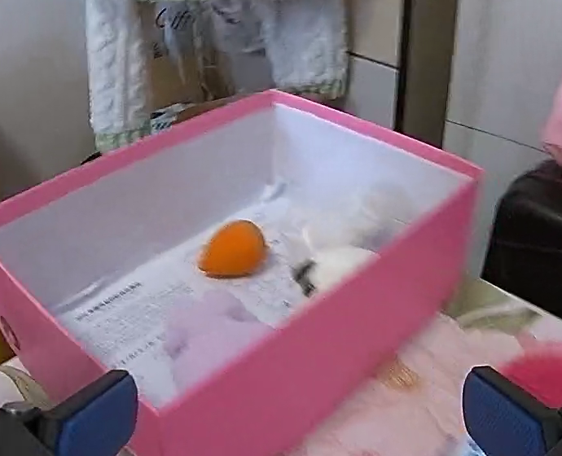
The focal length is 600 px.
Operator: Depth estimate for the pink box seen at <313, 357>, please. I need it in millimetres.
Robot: 312
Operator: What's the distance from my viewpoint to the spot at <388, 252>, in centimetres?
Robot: 33.2
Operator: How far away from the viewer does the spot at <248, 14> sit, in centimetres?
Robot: 142.0
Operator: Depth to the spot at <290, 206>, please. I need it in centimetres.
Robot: 55.0
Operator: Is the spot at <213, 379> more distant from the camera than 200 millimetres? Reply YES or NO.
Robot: YES
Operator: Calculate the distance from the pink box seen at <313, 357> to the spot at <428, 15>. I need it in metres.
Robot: 1.112
